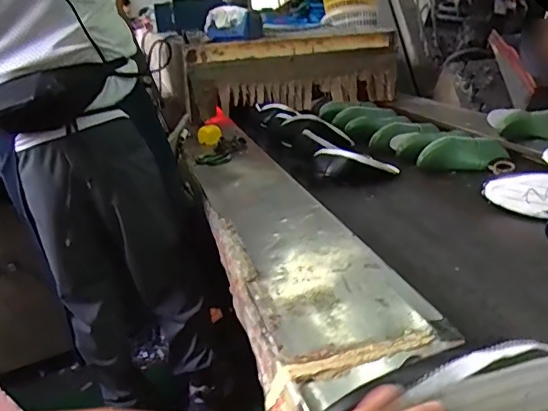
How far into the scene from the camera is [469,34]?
2540 millimetres

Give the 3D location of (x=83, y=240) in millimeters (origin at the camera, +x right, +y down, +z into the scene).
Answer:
(-459, 84, 1193)

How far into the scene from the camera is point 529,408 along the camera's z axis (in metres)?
0.469

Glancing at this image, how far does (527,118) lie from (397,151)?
0.399m

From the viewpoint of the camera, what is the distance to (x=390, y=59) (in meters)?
2.291

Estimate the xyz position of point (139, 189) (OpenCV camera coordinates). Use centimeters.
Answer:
(-31.8, -3.8, 117.1)

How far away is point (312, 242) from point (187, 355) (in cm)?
63.7

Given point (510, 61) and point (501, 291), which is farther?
point (510, 61)

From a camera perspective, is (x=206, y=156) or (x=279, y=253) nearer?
(x=279, y=253)

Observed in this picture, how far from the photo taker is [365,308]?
70.1 centimetres

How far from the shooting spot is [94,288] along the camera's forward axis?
120.2 centimetres

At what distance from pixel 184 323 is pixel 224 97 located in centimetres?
108.5

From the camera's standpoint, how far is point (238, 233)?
3.213ft

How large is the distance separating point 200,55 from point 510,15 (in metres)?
1.443

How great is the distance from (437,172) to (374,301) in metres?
0.764

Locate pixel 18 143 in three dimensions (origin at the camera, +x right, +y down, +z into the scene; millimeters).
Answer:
(-544, -131, 1053)

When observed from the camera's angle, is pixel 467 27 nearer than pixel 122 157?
No

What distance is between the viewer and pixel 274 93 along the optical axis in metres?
2.157

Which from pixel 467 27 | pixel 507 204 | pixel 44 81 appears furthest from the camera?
pixel 467 27

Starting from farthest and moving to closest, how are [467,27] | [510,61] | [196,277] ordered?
[467,27], [510,61], [196,277]

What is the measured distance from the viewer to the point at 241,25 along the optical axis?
2213 mm

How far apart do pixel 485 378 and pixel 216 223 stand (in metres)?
0.675

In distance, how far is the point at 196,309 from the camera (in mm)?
1322
